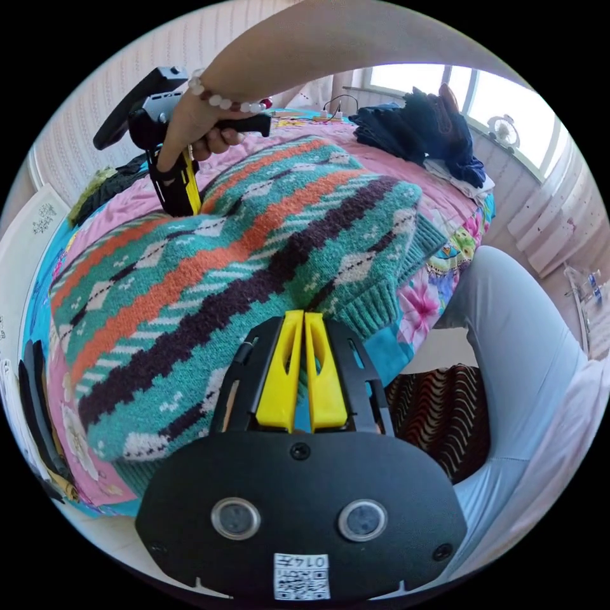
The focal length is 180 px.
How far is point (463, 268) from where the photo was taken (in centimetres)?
23.3

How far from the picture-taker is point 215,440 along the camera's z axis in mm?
45

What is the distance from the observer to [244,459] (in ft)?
0.137

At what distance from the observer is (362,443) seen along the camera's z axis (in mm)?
47

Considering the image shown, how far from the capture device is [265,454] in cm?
4.4

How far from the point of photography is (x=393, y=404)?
1.189ft

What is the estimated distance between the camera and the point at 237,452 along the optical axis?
0.043 metres

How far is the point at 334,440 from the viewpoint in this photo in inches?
1.89
